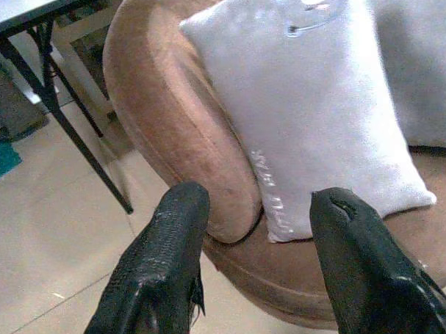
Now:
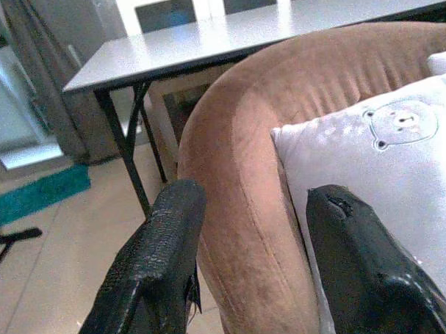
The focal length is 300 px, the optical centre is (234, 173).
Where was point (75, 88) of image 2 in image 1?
out of view
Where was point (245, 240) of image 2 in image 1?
[182, 130]
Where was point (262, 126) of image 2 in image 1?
[176, 38]
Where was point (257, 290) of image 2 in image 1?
[201, 167]
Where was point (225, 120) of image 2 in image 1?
[140, 36]
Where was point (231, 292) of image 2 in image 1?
[181, 173]
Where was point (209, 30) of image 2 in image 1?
out of view
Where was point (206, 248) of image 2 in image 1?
[151, 145]
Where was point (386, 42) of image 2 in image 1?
out of view
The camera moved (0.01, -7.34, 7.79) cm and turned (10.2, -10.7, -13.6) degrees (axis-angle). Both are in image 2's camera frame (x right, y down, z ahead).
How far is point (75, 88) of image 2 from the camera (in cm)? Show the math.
In image 1: out of view, so can't triangulate
Estimated depth ≈ 65.6 cm
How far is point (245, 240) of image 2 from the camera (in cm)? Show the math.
In image 1: (182, 130)
Lens distortion: small
Corrected for the turn = (182, 130) rotated by (-10.2, 10.7, 13.6) degrees = (243, 179)
Disparity in y = 179 − 240 = -61 px
Pixels from centre = 179 − 173 = 6 px
Depth = (focal length × move down − pixels from centre × move ahead) / disparity = (300 × (-7.34) − 6 × 7.79) / (-61) = (-2202 − 46.74) / (-61) = -2248.74 / (-61) = 36.9 cm
